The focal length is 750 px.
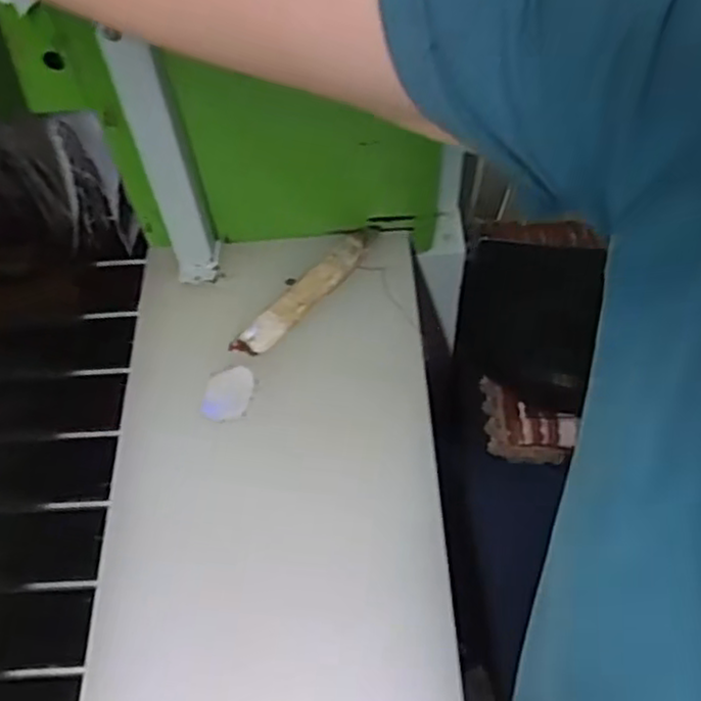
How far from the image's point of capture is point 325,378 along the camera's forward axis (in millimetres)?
597

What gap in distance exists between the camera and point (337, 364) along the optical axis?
1.987 ft

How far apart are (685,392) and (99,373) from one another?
0.55 m

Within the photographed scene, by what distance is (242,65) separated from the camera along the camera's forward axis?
30.6 cm

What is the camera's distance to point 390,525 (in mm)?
546

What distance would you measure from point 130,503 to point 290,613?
0.14 meters

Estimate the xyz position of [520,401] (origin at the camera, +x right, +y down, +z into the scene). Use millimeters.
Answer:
(187, 56, 824)

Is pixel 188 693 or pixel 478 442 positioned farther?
pixel 478 442

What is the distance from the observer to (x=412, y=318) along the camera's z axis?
62.5 cm

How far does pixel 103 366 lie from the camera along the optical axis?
27.15 inches

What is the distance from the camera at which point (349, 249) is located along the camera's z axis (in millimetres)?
651

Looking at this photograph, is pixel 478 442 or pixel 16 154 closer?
pixel 16 154

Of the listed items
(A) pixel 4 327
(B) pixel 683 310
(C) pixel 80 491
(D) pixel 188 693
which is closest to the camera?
(B) pixel 683 310

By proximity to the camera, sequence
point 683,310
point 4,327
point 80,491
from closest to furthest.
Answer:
point 683,310
point 80,491
point 4,327

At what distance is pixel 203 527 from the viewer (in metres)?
0.53

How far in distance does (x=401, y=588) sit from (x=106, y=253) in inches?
16.61

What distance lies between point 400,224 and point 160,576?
0.36 metres

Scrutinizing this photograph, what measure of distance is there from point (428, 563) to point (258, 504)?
0.428 ft

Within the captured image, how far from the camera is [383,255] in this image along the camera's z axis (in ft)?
2.14

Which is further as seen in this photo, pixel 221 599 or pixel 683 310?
pixel 221 599

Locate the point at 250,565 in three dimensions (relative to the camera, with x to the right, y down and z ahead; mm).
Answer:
(-70, 151, 526)

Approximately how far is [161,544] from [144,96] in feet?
1.03

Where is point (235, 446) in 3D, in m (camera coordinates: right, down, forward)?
(-0.086, 0.071, 0.558)
